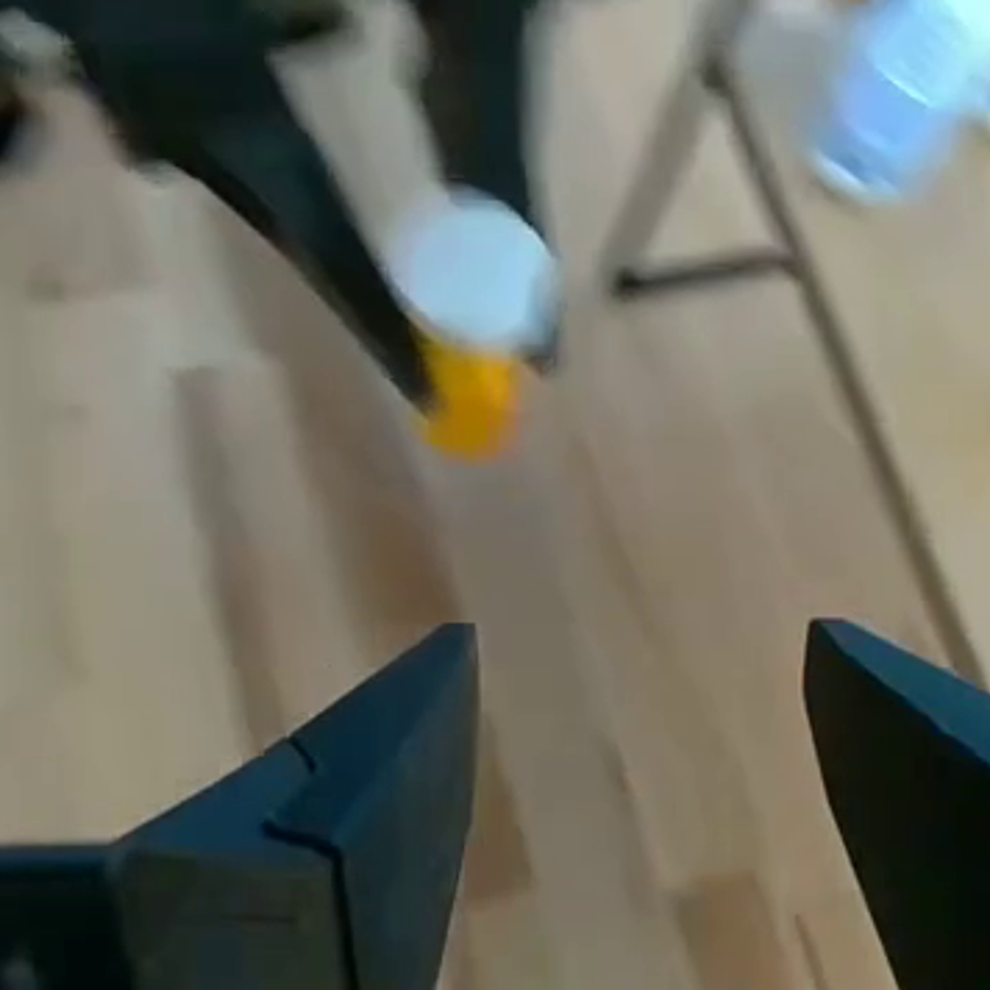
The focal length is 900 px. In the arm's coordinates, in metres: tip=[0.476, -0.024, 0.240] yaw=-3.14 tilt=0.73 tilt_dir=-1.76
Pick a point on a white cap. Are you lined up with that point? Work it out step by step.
White cap: pixel (471, 262)
Going straight down, the gripper lands at: (492, 775)
Gap right in the picture ≈ -0.024 m
Gap up in the picture ≈ 0.069 m
Picture right, in the arm's axes = (cos(yaw), sin(yaw)) = (cos(-3.14), sin(-3.14)) = (-1.000, -0.002)
Picture up, in the arm's axes = (-sin(yaw), cos(yaw)) = (0.002, -1.000)
Move = gap right × picture right + gap up × picture up = -0.024 × (-1.000, -0.002) + 0.069 × (0.002, -1.000) = (0.024, -0.069) m
New position = tip + move = (0.476, -0.024) + (0.024, -0.069) = (0.500, -0.093) m
Distance to move = √(0.024² + (-0.069)²) = 0.073 m
Lined up (within 0.02 m)? 0.073 ≥ 0.02, so no
